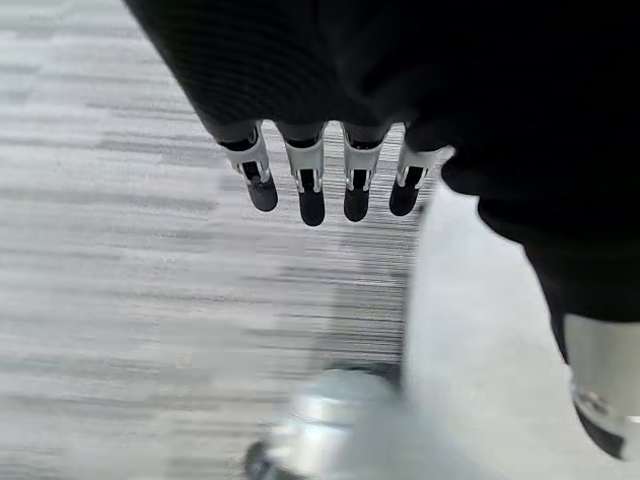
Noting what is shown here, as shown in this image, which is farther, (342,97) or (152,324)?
(152,324)

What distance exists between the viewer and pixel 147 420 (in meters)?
0.544

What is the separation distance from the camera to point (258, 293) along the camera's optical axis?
576mm

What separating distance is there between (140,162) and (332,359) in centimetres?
52.7

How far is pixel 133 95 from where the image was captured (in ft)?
2.226

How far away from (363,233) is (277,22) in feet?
1.802

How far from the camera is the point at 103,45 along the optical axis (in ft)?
2.322

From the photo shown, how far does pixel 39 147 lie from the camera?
654mm

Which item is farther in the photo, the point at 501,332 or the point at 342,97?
the point at 501,332

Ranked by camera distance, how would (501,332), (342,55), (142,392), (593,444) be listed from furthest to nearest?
(142,392), (501,332), (593,444), (342,55)

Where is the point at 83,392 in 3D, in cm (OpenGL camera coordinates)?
(-41.1, -26.6, -55.2)

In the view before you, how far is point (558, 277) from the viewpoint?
68 mm

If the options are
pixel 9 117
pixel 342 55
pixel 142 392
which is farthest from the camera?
pixel 9 117

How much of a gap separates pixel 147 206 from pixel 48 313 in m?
0.255

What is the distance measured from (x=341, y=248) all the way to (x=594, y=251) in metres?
0.536

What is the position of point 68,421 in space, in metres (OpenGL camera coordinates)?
(-0.435, -0.315, -0.544)

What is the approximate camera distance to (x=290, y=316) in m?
0.565

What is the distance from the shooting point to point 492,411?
0.835 feet

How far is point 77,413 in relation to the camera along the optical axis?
0.546 metres

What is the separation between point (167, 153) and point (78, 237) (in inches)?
8.96

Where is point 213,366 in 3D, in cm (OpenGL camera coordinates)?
(-18.7, -22.4, -55.4)

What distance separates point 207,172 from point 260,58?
61.4 cm

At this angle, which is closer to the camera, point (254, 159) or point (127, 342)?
point (254, 159)
